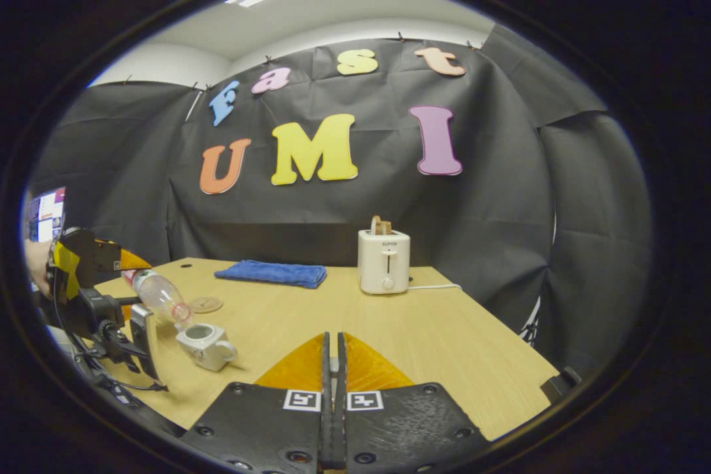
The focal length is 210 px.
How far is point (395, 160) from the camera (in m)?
0.649
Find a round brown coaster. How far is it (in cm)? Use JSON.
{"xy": [206, 304], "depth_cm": 41.0}
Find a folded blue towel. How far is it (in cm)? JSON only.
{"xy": [272, 272], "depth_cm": 64.4}
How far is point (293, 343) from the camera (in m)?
0.303
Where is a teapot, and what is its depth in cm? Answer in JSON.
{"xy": [203, 342], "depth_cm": 18.8}
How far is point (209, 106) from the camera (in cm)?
89.4
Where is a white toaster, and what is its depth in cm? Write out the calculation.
Pixel: (383, 261)
Edge pixels: (358, 261), (409, 262)
Size in the image = sqrt((409 - 358)**2 + (262 - 261)**2) = 51 px
Physical size ~ 12.8 cm
Depth = focal length * physical size / size in the image = 210 * 12.8 / 51 = 52.7 cm
